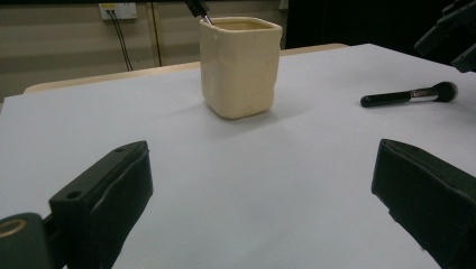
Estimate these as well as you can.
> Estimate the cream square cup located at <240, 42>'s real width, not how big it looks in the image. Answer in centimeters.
Just about 9.4cm.
